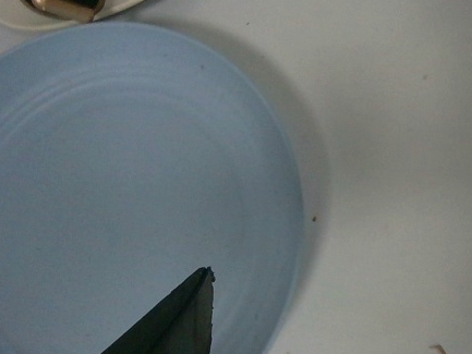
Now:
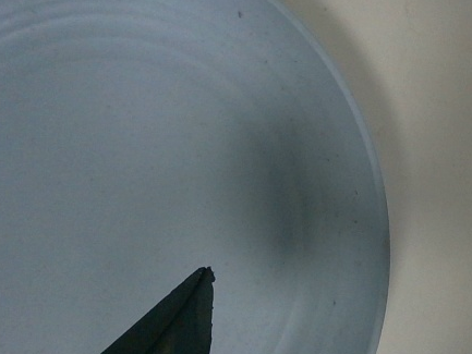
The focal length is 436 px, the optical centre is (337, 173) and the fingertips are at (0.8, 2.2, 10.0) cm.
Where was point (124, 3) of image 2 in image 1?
[128, 69]
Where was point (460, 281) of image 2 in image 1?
[370, 232]
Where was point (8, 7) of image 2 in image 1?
[52, 80]
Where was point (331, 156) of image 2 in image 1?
[269, 152]
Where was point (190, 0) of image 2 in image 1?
[169, 62]
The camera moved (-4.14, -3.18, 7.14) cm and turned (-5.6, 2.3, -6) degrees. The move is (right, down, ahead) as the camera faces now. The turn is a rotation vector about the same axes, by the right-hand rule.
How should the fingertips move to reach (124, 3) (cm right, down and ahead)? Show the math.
Same point in image 1: (128, 69)
Lens distortion: small, but there's too little parallax to triangulate reliably
Depth: about 16.9 cm
Right of the camera = (x - centre x) * depth / focal length = (124 - 337) * 16.9 / 436 = -8.3 cm
Down from the camera = (y - centre y) * depth / focal length = (3 - 173) * 16.9 / 436 = -6.6 cm
Offset = (right, down, depth) - fingertips = (-8.3, -6.6, 16.9) - (0.8, 2.2, 10.0) = (-9.1, -8.8, 6.9) cm
Between the fingers? no
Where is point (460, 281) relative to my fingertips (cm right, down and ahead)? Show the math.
Same point in image 1: (370, 232)
Lens distortion: small
Without the rotation = (370, 232) rotated by (5.6, -2.3, 6) degrees = (348, 191)
Parallax in x = 348 - 460 = -112 px
Pixels from centre = 348 - 337 = 11 px
Depth = (focal length * move right - pixels from centre * move ahead) / parallax = (436 * (-4.14) - 11 * 7.14) / (-112) = (-1805.04 - 78.54) / (-112) = -1883.58 / (-112) = 16.8 cm
Right of the camera = (x - centre x) * depth / focal length = (460 - 337) * 16.8 / 436 = 4.7 cm
Down from the camera = (y - centre y) * depth / focal length = (281 - 173) * 16.8 / 436 = 4.2 cm
Offset = (right, down, depth) - fingertips = (4.7, 4.2, 16.8) - (0.8, 2.2, 10.0) = (3.9, 2.0, 6.8) cm
Between the fingers? no
